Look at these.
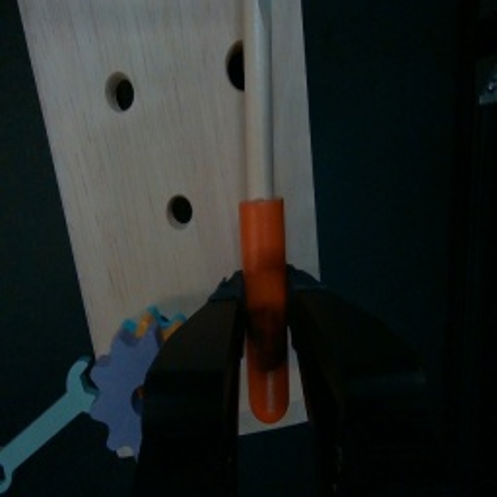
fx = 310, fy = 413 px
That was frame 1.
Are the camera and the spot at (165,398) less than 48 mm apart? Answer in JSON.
{"value": false}
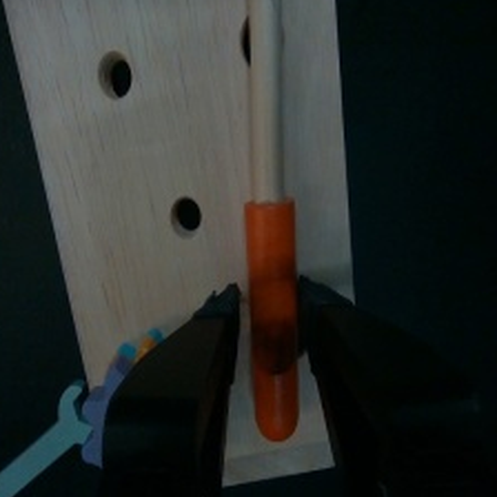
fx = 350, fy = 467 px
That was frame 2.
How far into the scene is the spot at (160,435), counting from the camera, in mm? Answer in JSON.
{"value_mm": 70}
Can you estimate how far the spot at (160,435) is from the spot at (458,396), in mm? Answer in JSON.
{"value_mm": 62}
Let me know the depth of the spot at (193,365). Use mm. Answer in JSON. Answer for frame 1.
{"value_mm": 76}
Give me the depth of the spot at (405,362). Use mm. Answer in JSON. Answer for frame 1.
{"value_mm": 74}
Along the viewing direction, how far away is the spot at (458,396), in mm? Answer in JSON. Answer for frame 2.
{"value_mm": 72}
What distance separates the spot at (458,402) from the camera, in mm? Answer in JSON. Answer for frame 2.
{"value_mm": 71}
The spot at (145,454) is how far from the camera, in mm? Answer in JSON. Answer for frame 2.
{"value_mm": 70}
